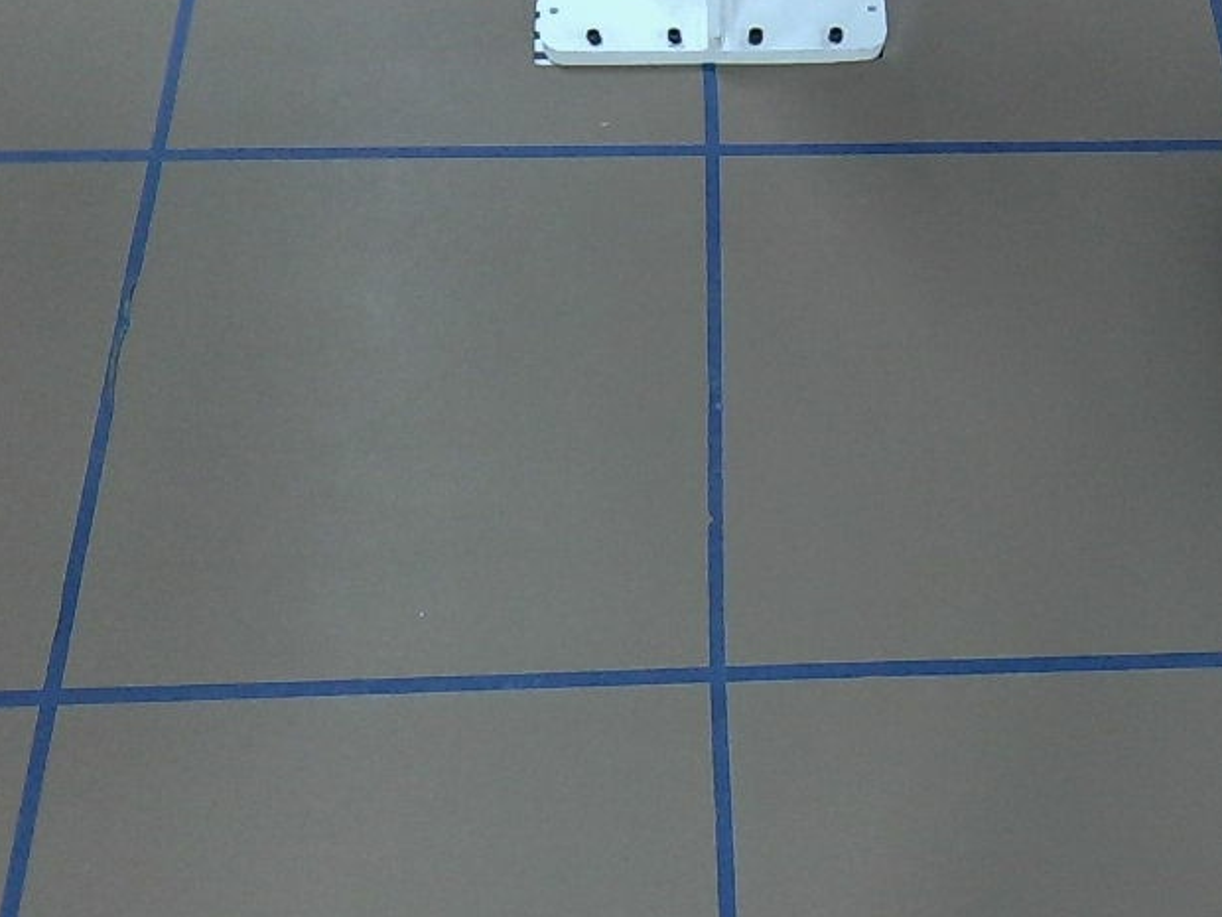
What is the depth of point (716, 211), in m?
0.97
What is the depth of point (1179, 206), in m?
1.00
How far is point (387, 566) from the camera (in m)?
0.85
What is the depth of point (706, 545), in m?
0.87
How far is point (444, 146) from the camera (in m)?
0.98
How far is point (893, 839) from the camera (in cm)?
79.7
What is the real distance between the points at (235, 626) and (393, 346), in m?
0.21
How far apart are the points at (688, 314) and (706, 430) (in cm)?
9.0
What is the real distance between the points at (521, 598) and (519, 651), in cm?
3.4
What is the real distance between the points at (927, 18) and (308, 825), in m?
0.73
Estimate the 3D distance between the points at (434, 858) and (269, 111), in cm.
56.3
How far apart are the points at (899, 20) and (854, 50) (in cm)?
5.0
